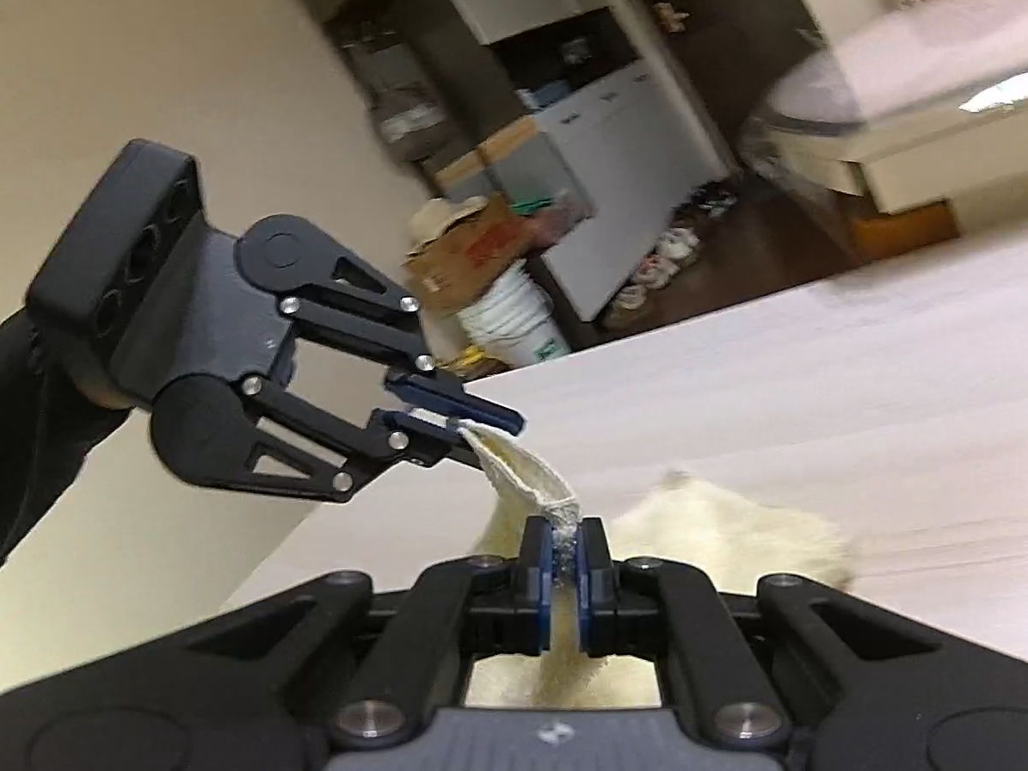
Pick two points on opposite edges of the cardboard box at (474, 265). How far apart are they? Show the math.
Real size ~ 24.2 cm
Edges: (449, 228), (489, 285)
Apparent size = sqrt((489 - 449)**2 + (285 - 228)**2) = 70 px
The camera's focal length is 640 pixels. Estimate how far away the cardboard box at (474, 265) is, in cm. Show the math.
Depth = focal length * real size / apparent size = 640 * 24.2 / 70 = 221.3 cm
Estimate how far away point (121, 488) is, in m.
1.486
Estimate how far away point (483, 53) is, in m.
2.323
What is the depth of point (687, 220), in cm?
289.4
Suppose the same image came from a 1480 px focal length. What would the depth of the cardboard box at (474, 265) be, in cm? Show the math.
Depth = focal length * real size / apparent size = 1480 * 24.2 / 70 = 511.7 cm
